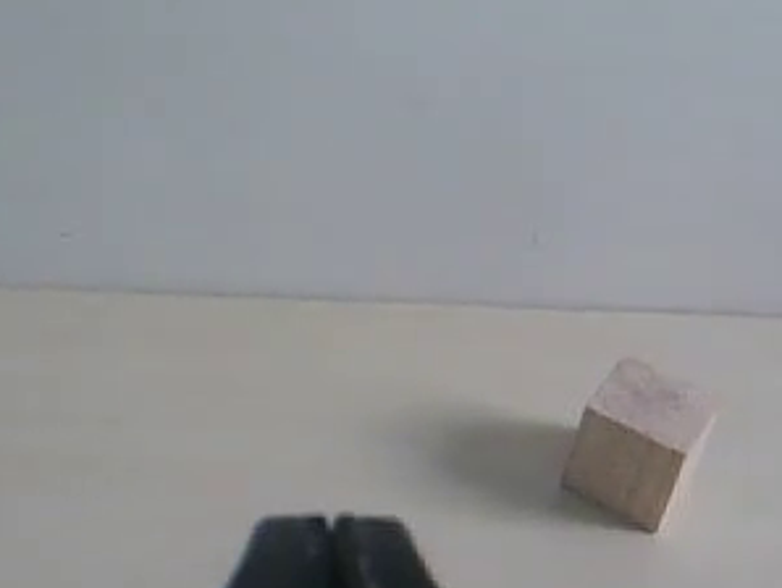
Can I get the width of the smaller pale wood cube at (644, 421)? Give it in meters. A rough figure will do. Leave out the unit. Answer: 0.05
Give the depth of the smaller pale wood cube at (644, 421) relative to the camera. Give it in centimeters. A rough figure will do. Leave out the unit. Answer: 58
